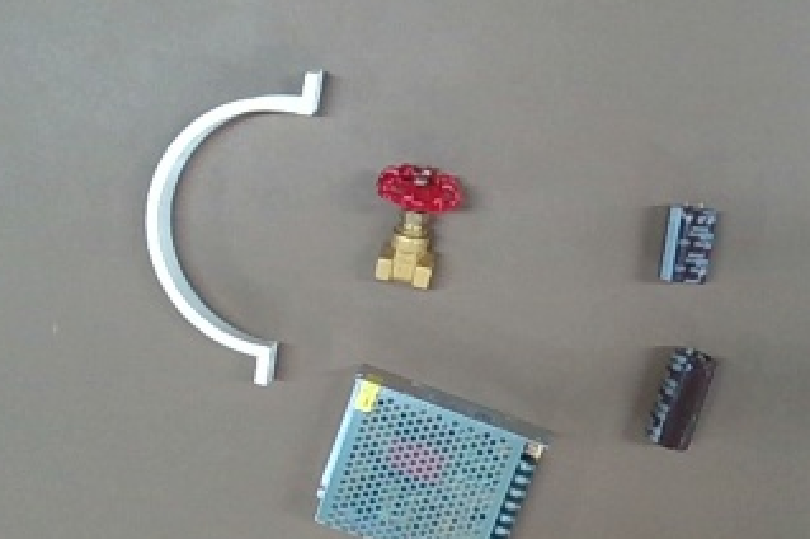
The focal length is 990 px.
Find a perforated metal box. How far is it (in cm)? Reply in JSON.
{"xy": [427, 474], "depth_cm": 63.0}
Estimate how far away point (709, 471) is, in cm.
66.4
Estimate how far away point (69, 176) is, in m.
0.630
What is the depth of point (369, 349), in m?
0.649
